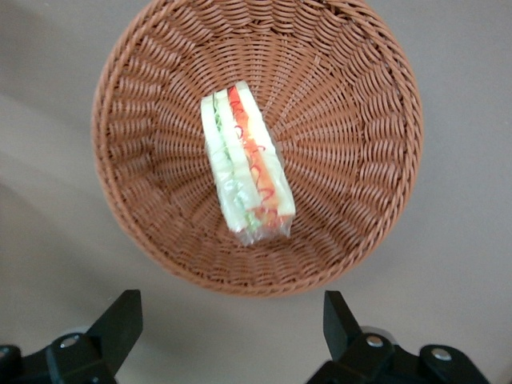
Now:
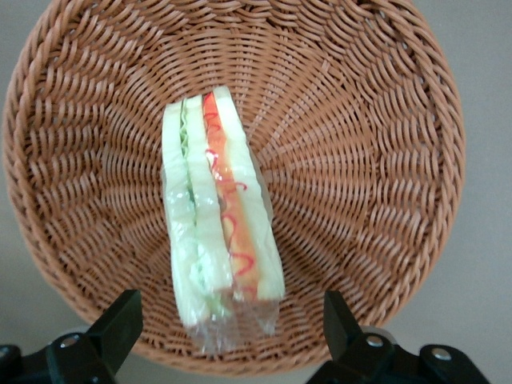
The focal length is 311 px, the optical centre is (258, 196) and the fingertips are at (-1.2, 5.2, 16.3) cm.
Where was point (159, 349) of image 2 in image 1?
[207, 279]
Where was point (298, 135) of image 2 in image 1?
[300, 113]
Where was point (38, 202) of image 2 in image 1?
[115, 174]
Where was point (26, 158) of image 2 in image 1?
[108, 143]
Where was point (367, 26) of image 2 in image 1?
[344, 29]
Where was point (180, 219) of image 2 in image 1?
[222, 171]
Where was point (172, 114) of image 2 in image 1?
[207, 103]
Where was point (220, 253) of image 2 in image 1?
[251, 187]
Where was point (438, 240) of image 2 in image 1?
[407, 182]
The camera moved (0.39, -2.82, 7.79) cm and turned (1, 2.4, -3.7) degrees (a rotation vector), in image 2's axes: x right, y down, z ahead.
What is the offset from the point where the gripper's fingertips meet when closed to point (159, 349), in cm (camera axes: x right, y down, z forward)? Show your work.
Same point in image 1: (207, 279)
Lens distortion: small
Without the rotation = (207, 279) rotated by (-1, -2.4, 3.7) degrees = (188, 282)
Disparity in y = 282 − 349 = -67 px
Pixels from centre = 282 − 196 = 86 px
Depth = (focal length × move down − pixels from centre × move ahead) / disparity = (311 × (-2.82) − 86 × 7.79) / (-67) = (-877.02 − 669.94) / (-67) = -1546.96 / (-67) = 23.1 cm
Right of the camera = (x − centre x) × depth / focal length = (159 − 258) × 23.1 / 311 = -7.4 cm
Down from the camera = (y − centre y) × depth / focal length = (349 − 196) × 23.1 / 311 = 11.4 cm
From the fingertips = (right, down, depth) − fingertips = (-7.4, 11.4, 23.1) − (-1.2, 5.2, 16.3) = (-6.2, 6.2, 6.8) cm
Between the fingers? no
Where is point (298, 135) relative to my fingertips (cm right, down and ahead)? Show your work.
Same point in image 1: (300, 113)
Lens distortion: small, but the parallax is too slight for a reliable depth
Estimated depth ≈ 23.5 cm
Right of the camera = (x − centre x) × depth / focal length = (298 − 258) × 23.5 / 311 = 3.0 cm
Down from the camera = (y − centre y) × depth / focal length = (135 − 196) × 23.5 / 311 = -4.6 cm
From the fingertips = (right, down, depth) − fingertips = (3.0, -4.6, 23.5) − (-1.2, 5.2, 16.3) = (4.2, -9.8, 7.2) cm
Between the fingers? no
